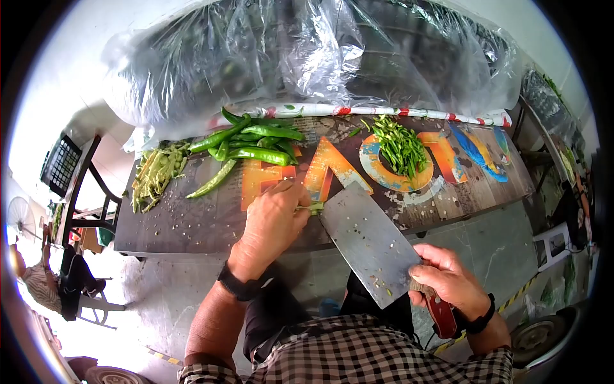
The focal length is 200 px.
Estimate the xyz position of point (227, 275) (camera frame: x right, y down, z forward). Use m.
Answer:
(-0.094, 0.092, 0.208)

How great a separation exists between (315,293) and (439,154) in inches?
33.63

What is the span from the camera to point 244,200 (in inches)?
12.79

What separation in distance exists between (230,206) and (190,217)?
87 mm

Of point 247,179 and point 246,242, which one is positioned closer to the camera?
point 246,242

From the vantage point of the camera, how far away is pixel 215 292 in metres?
0.209

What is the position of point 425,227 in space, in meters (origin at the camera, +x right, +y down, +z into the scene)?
(0.200, 0.049, 0.282)

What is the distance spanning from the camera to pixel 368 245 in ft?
0.850

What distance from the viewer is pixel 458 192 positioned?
29.9cm

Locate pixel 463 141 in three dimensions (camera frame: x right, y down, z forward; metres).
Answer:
(0.390, -0.140, 0.353)

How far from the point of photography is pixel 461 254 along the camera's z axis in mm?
909

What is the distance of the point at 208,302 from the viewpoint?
0.678 feet

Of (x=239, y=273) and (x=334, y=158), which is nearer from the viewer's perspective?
(x=239, y=273)

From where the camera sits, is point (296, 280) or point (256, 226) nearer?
point (256, 226)

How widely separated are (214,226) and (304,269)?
73.6 cm

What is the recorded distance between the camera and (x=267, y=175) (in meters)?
0.343

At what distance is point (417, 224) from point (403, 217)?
0.030 m

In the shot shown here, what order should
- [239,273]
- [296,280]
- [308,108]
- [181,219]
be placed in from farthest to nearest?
[296,280] → [308,108] → [181,219] → [239,273]

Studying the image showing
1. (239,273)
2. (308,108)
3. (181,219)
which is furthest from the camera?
(308,108)

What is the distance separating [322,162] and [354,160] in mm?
59

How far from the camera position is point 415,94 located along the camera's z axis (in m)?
0.313

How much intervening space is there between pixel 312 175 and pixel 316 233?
100 millimetres

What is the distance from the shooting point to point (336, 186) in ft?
1.064
